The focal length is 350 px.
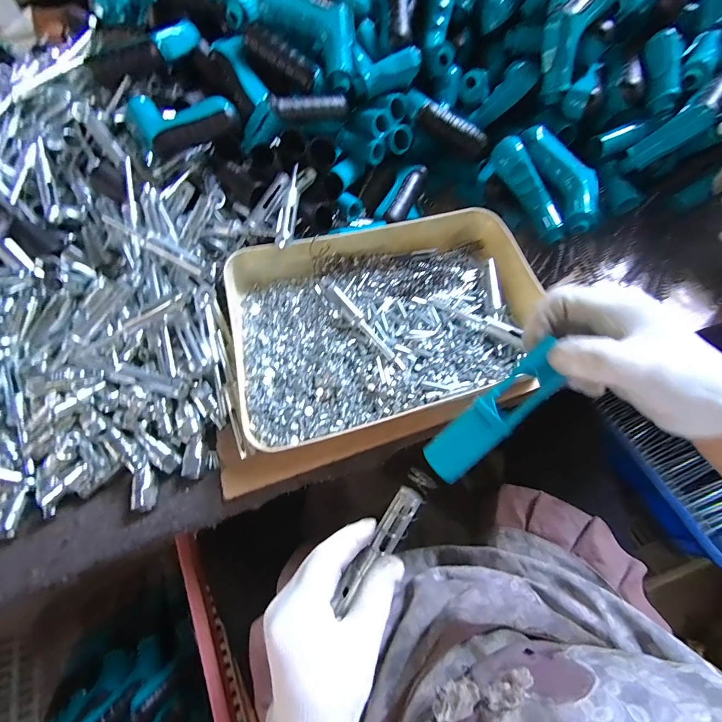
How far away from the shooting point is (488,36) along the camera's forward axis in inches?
19.35

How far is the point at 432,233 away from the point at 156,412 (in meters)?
0.373

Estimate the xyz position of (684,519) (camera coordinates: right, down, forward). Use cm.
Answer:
(42.9, 21.1, 46.2)

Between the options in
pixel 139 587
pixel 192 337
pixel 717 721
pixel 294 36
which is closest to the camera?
pixel 717 721

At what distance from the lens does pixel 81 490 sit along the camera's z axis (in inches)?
13.37

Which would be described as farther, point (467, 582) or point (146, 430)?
point (467, 582)

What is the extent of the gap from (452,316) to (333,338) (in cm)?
13.3

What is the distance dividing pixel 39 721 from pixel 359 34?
122.9 centimetres

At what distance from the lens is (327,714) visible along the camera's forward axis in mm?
210

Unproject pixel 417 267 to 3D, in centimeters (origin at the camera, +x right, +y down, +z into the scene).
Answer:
(7.0, -11.6, 43.1)

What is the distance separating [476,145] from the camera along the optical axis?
463mm

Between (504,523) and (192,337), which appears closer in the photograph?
(192,337)

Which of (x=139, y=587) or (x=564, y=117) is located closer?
(x=564, y=117)

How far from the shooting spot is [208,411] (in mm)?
357

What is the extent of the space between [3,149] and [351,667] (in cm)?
70.0

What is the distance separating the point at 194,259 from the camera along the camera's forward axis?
37.8cm

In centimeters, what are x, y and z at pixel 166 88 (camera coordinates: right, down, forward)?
(-26.2, -36.6, 46.7)

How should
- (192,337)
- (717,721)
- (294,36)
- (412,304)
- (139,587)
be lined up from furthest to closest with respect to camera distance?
1. (139,587)
2. (294,36)
3. (412,304)
4. (192,337)
5. (717,721)

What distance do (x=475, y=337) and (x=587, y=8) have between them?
15.81 inches

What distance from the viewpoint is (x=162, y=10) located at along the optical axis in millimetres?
469

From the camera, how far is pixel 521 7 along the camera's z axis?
46.4cm

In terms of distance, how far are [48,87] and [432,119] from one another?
1.650 feet

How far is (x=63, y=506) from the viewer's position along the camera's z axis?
34.4cm
